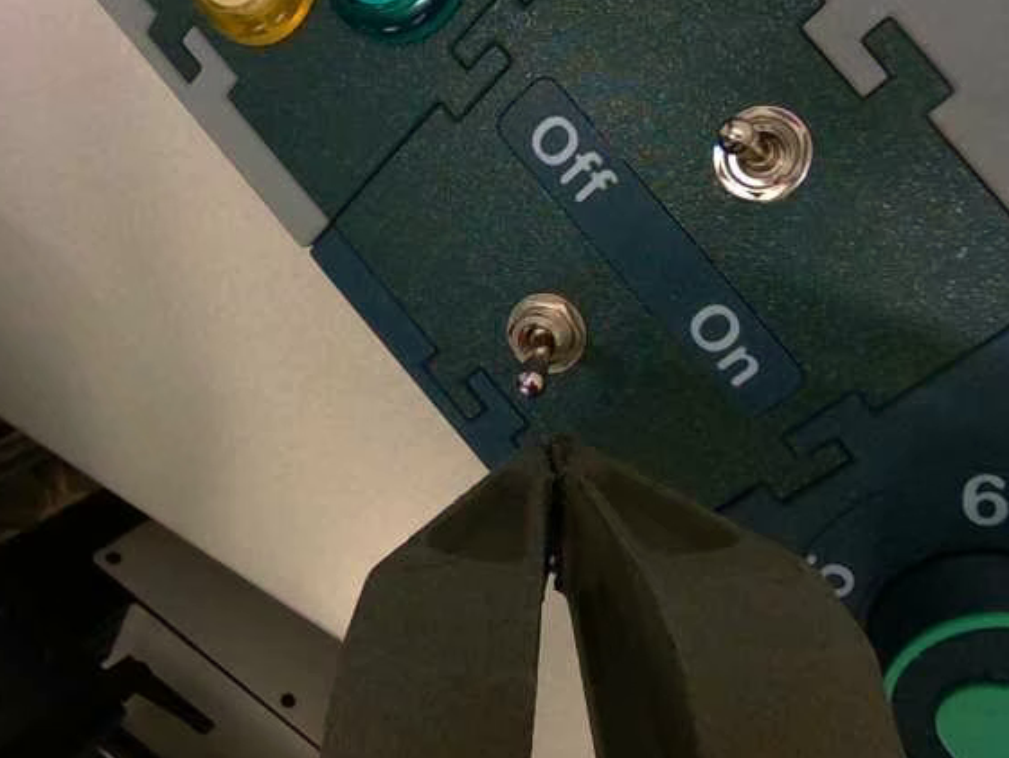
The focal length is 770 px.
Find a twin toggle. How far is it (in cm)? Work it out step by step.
Location: (758, 153)
Edge pixels: (712, 146), (812, 161)
Size in the image = √((812 - 712)² + (161 - 146)²) = 101 px
True size ≈ 1.8 cm
Distance from the camera = focal length · true size / size in the image = 770 · 1.8 / 101 = 13.7 cm
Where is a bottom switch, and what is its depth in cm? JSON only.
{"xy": [544, 339], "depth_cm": 16.3}
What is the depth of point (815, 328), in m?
0.143
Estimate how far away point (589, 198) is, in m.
0.153
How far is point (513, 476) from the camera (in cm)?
11.6
